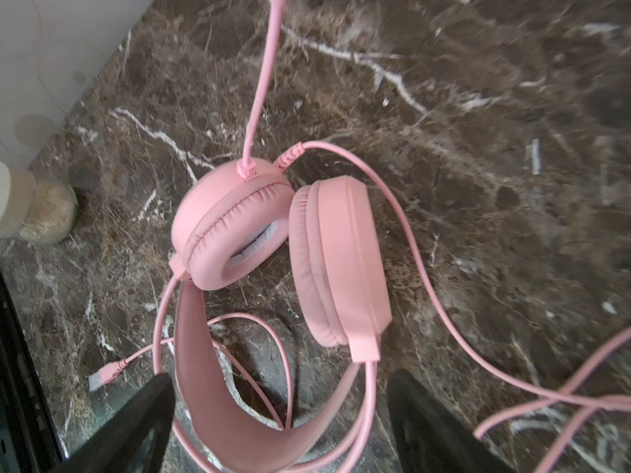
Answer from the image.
**Which way should a wrist camera swing, left or right, to re-center its view from the headband at x=214, y=388 to the jar at x=22, y=204?**
Left.

**If the aim is to nudge the pink headset at x=337, y=262 so it ends up nearer the headband at x=214, y=388, should the gripper contact the pink headset at x=337, y=262 on its right or left side from the camera's perspective?**
Right.

**A laser rangefinder at the camera fires one pulse that strikes both the pink headset at x=337, y=262 and the jar at x=22, y=204. Does the reflection off the pink headset at x=337, y=262 come back later?**
No.

**Numbering the items starting from the image's right edge, which gets number 1, the pink headset at x=337, y=262 or the jar at x=22, y=204?**
The pink headset.

